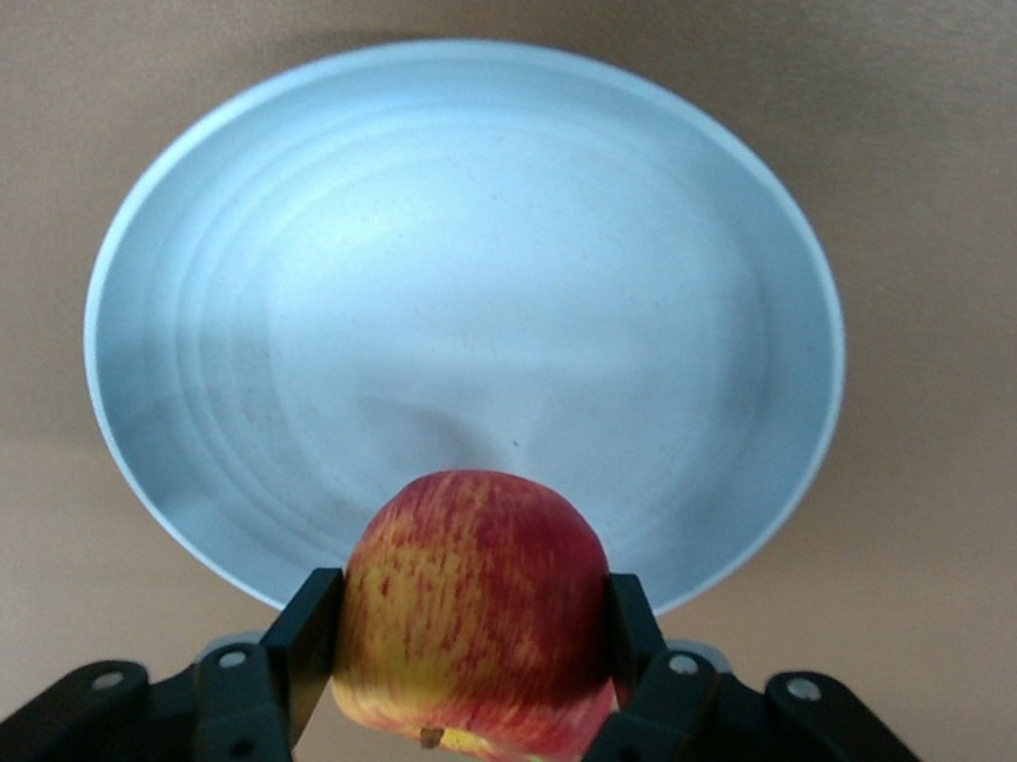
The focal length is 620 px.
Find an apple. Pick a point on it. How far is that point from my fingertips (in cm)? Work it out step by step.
Where the fingertips would meet: at (474, 620), depth: about 16.4 cm
Apple: at (477, 564), depth: about 13.0 cm
Ahead = object depth - fingertip depth = 13.0 - 16.4 = -3.4 cm
Right of the fingertips: about 0.3 cm
Down from the fingertips: about -2.5 cm
Total distance = sqrt(ahead^2 + right^2 + down^2) = sqrt((-3.4)^2 + 0.3^2 + (-2.5)^2) = 4.2 cm
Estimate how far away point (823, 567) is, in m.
0.246
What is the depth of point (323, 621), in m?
0.139
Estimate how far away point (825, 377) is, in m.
0.161
